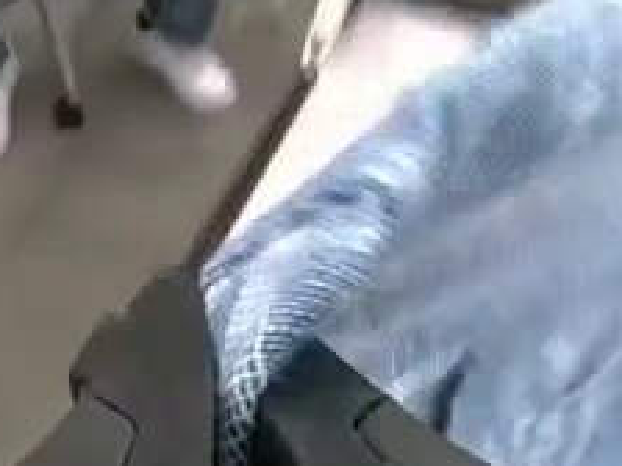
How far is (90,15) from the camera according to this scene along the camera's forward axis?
80.97 inches

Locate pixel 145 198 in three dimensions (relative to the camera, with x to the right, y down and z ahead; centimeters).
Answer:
(-32.5, -6.7, 173.8)

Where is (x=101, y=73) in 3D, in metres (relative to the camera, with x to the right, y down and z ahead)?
(-0.466, -0.355, 1.942)

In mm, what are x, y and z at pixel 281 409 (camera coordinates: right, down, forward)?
(-3, 14, 75)

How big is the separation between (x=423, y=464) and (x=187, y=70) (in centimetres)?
183.3

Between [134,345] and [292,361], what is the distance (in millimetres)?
15

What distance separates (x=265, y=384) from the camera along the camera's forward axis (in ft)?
0.262

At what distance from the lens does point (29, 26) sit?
2.029 m

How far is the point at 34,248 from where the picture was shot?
1.648 metres

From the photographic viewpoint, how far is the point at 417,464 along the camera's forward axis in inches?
2.64

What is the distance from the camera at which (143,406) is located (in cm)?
7.1

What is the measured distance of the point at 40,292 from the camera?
5.229 ft

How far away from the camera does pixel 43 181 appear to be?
5.733 ft

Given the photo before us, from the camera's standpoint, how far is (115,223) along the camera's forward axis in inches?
66.78
